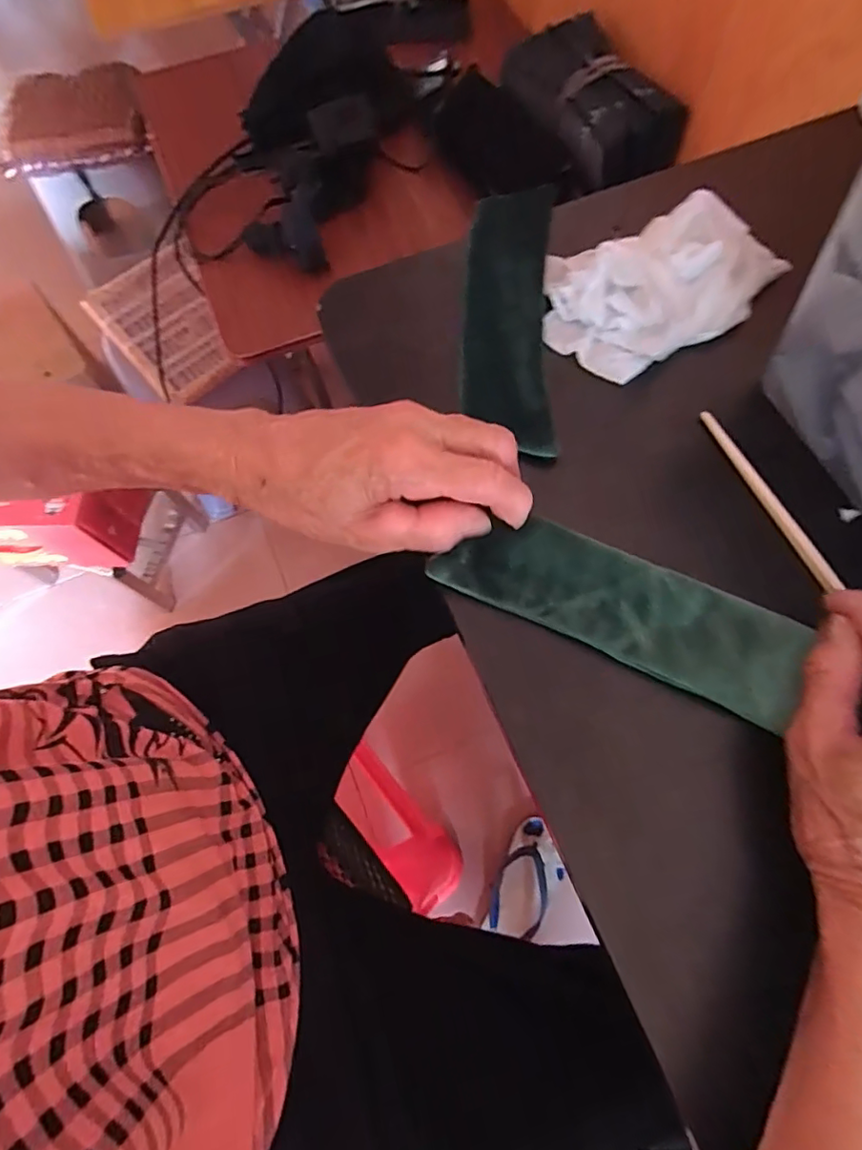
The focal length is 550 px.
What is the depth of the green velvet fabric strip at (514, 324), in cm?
34.8
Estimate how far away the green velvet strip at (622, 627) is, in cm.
27.3
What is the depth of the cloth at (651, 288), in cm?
33.3
